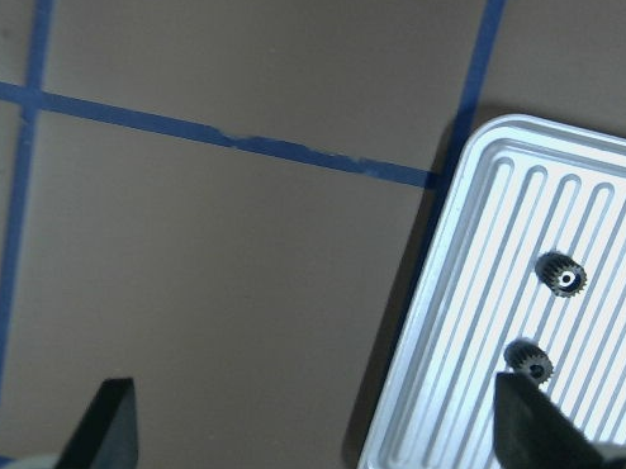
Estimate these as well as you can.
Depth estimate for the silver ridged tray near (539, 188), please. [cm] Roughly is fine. approx. 33cm
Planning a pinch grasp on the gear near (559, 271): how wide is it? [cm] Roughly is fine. approx. 2cm
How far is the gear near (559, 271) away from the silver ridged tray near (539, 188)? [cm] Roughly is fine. approx. 5cm
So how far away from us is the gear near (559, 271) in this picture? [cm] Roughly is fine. approx. 33cm
